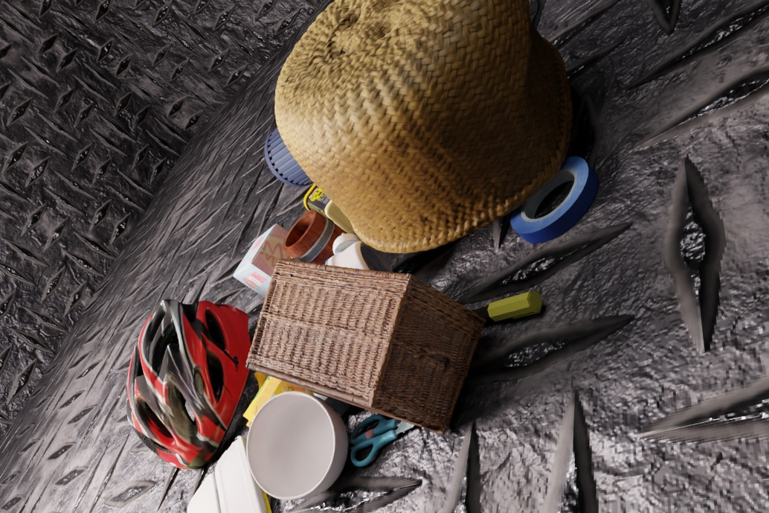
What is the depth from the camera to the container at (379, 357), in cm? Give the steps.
Opposite edges: (263, 302), (468, 371)
True span across the view ≈ 20.2 cm
Apparent span = sqrt((468 - 263)^2 + (371 - 302)^2) = 216 px
Focal length ≈ 680 px
Depth = focal length * true span / apparent span = 680 * 20.2 / 216 = 63.6 cm
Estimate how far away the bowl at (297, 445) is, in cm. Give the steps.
Opposite edges: (294, 391), (294, 500)
True span across the view ≈ 11.1 cm
Apparent span = 500 - 391 = 109 px
Depth = focal length * true span / apparent span = 680 * 11.1 / 109 = 69.2 cm
